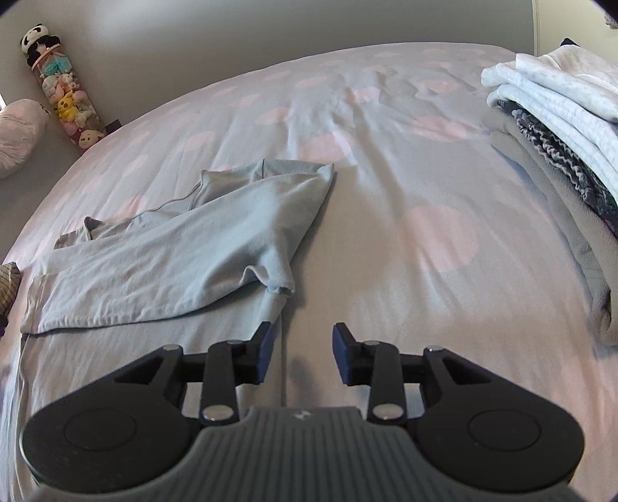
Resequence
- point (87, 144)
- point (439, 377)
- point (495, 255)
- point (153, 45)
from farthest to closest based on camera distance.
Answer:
point (87, 144), point (153, 45), point (495, 255), point (439, 377)

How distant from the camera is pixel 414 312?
183 mm

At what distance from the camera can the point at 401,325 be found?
0.18 metres

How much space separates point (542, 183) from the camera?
0.630ft

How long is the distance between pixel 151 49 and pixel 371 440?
78.77 inches

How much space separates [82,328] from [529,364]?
41.2cm

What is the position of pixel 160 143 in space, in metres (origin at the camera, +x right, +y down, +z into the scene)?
(-0.309, -0.253, 0.535)

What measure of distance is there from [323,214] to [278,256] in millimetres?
71

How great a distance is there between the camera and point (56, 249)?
1.185ft

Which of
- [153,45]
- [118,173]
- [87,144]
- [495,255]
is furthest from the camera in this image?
[87,144]

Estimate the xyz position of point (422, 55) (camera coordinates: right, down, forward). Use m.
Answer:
(0.309, -0.531, 0.565)

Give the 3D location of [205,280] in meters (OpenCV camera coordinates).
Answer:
(-0.081, 0.017, 0.230)

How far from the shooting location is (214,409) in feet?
0.19

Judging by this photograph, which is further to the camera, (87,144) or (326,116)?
(87,144)

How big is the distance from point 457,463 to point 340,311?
6.29 inches

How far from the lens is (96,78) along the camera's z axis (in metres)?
1.29

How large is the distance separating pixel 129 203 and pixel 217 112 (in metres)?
0.30

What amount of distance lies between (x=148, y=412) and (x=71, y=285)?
0.38 metres

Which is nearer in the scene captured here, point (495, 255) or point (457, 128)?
point (495, 255)

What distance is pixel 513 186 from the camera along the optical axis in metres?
0.22

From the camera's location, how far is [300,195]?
0.26 metres

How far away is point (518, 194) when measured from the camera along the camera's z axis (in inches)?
8.56
